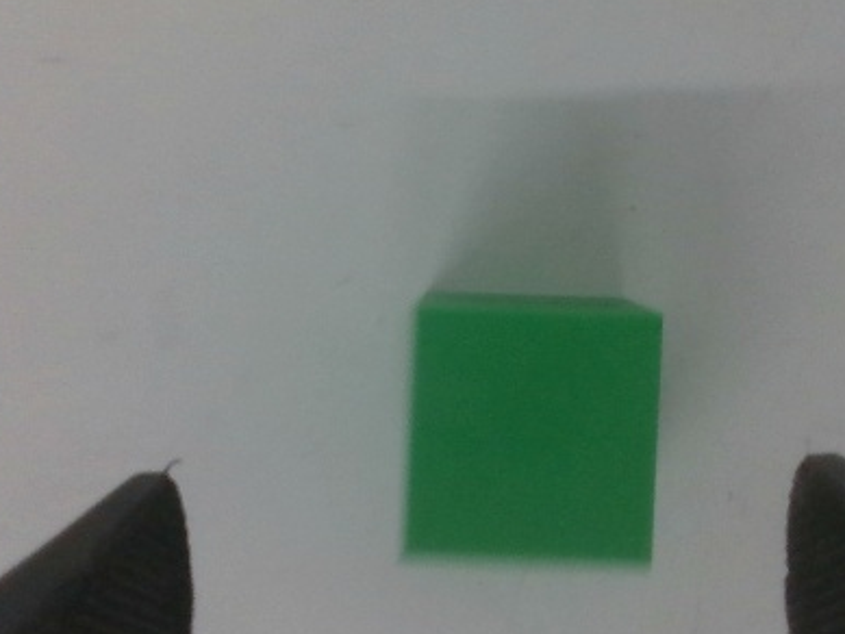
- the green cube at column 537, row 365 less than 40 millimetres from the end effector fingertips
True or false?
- False.
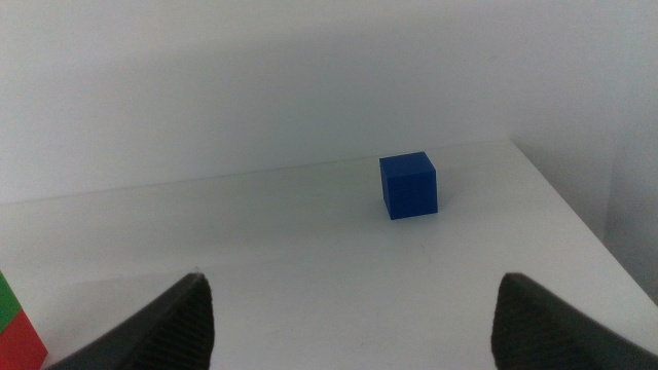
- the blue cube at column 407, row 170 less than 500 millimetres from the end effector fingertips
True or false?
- True.
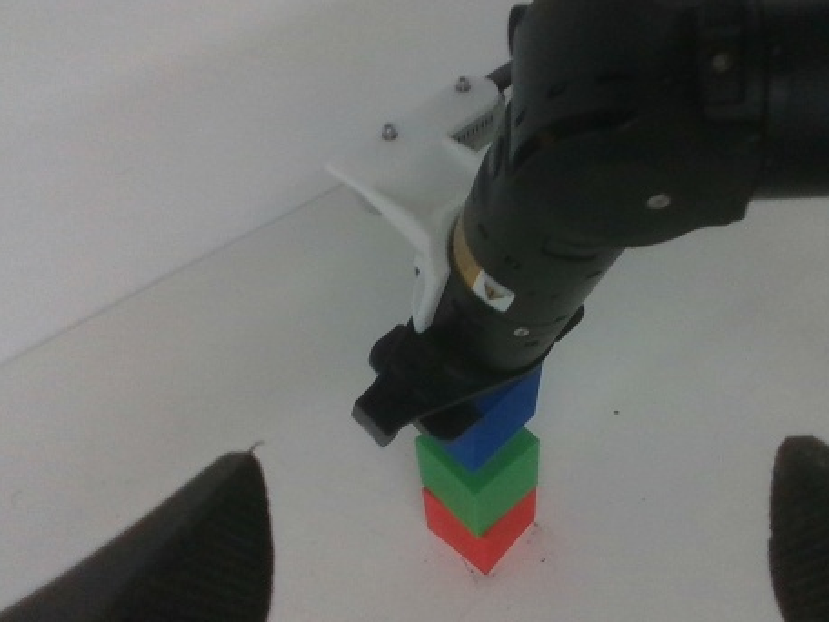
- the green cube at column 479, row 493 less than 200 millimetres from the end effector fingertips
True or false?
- False.
